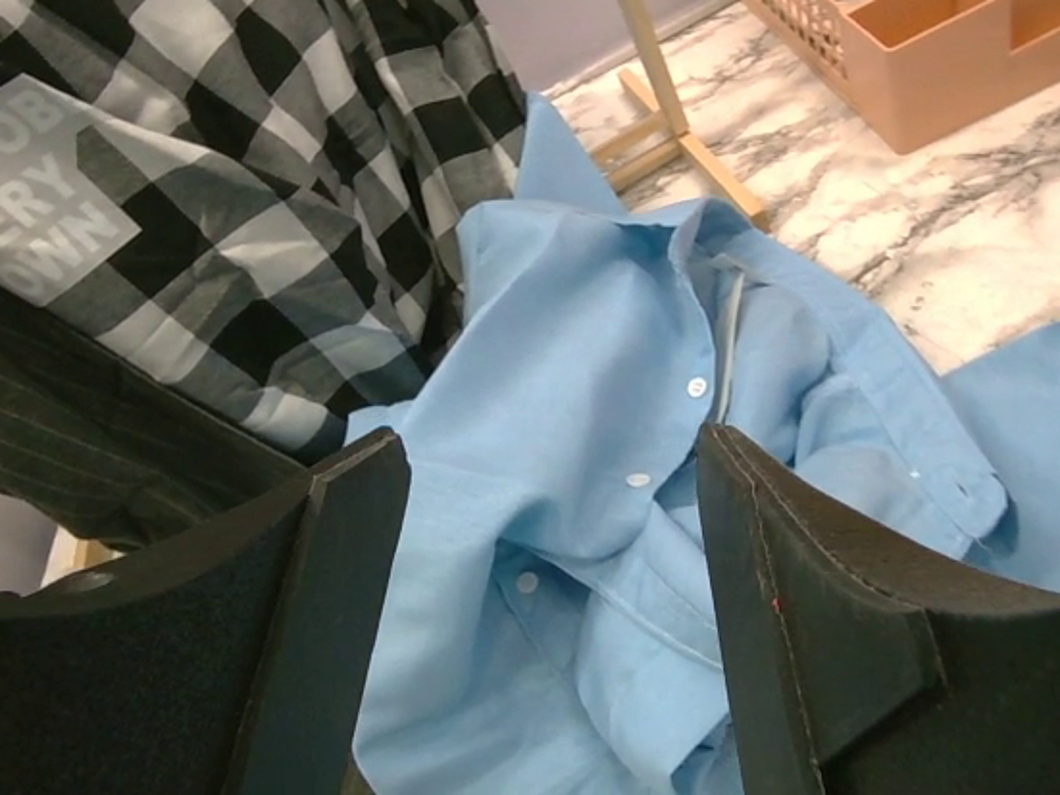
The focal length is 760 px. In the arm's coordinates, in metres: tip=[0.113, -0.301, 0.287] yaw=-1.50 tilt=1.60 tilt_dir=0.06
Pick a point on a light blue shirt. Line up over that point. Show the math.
Light blue shirt: pixel (547, 663)
Going straight down, the gripper lands at: (801, 758)
Error right in the picture ≈ -0.112 m
Error up in the picture ≈ 0.048 m
Picture right, in the arm's axes = (cos(yaw), sin(yaw)) = (cos(-1.50), sin(-1.50)) = (0.071, -0.997)
Picture up, in the arm's axes = (-sin(yaw), cos(yaw)) = (0.997, 0.071)
Move = error right × picture right + error up × picture up = -0.112 × (0.071, -0.997) + 0.048 × (0.997, 0.071) = (0.040, 0.115) m
New position = tip + move = (0.113, -0.301) + (0.040, 0.115) = (0.153, -0.186) m
Distance to move = √(0.040² + 0.115²) = 0.122 m
Lined up before the move (within 0.02 m)? 0.122 ≥ 0.02, so no
